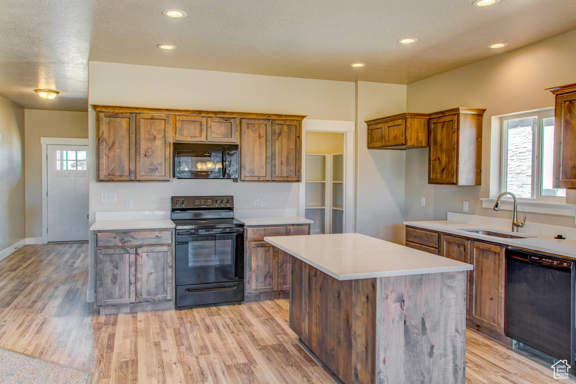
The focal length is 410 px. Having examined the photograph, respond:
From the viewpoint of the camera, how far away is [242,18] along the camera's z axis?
10.2 feet

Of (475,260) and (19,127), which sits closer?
(475,260)

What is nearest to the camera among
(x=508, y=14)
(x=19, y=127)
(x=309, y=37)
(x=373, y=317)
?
(x=373, y=317)

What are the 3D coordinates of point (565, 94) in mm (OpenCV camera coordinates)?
(2032, -718, 2990)

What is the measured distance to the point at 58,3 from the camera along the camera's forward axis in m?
2.80

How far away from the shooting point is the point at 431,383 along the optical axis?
7.55 ft

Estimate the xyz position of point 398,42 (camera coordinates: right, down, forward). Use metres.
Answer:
(0.99, -1.34, 3.64)

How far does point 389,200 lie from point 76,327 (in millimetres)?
3813

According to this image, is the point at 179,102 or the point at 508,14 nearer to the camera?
the point at 508,14

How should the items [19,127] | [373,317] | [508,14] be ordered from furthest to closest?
[19,127]
[508,14]
[373,317]

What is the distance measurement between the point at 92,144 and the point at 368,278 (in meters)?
3.41

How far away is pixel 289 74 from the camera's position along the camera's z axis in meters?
4.86

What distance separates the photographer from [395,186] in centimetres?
537

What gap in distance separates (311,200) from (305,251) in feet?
12.3

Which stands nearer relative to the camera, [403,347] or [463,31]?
[403,347]

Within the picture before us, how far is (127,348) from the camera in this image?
3.18 m

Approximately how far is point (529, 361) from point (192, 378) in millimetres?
2407

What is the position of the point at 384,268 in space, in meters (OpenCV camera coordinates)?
(0.51, 0.41, 2.18)

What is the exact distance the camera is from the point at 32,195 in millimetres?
7891

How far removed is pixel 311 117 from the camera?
16.8ft

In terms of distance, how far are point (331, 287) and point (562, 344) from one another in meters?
1.62

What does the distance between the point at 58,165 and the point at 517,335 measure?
810 cm

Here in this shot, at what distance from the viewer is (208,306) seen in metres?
4.25
